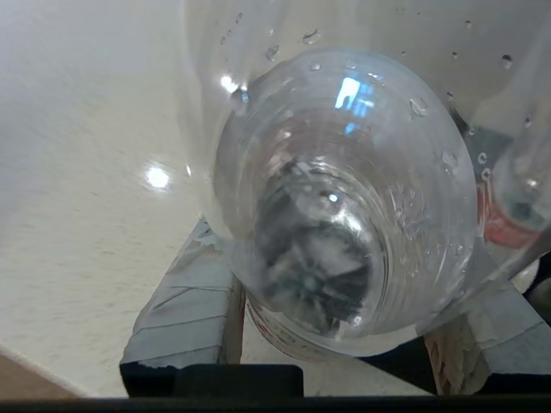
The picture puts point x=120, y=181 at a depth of 35.7cm.
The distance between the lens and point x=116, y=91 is 40.7cm.
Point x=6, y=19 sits 46.4cm from the camera.
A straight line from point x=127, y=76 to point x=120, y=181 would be 13.6cm long.
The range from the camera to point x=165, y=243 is 32.7cm.
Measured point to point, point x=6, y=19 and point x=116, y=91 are 19.5cm apart.
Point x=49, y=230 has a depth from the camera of 33.7cm.
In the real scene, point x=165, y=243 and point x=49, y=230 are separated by 10.6cm, point to point.
